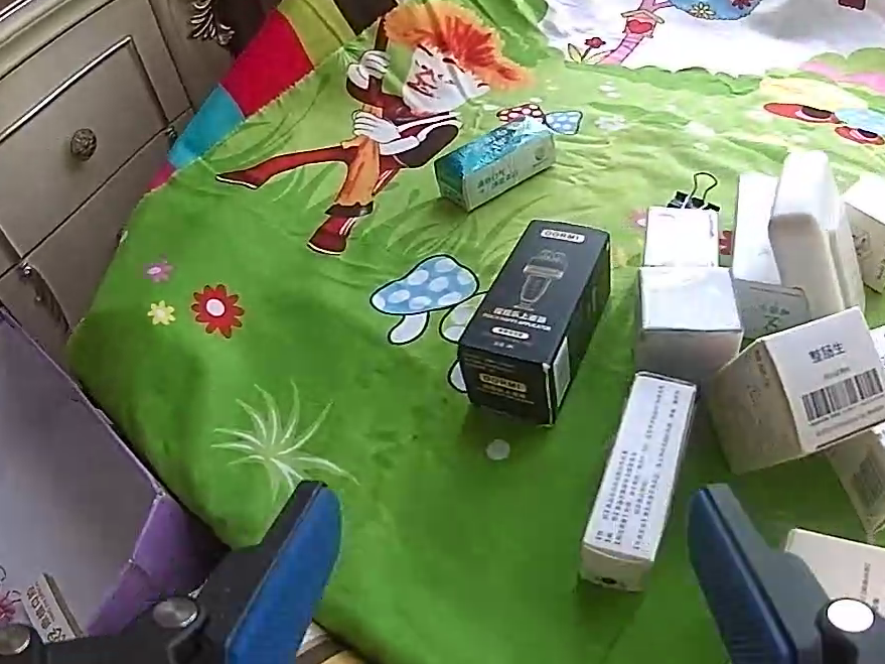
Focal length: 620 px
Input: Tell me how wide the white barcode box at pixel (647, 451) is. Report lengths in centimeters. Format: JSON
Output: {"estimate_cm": 2.4}
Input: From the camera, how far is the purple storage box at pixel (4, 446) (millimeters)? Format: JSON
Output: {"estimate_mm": 390}
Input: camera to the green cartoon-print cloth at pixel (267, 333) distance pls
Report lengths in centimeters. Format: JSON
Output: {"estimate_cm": 30.7}
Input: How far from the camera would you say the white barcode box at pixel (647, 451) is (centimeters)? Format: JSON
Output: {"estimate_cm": 20.6}
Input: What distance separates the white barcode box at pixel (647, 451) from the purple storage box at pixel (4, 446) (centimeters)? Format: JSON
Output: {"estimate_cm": 52.2}
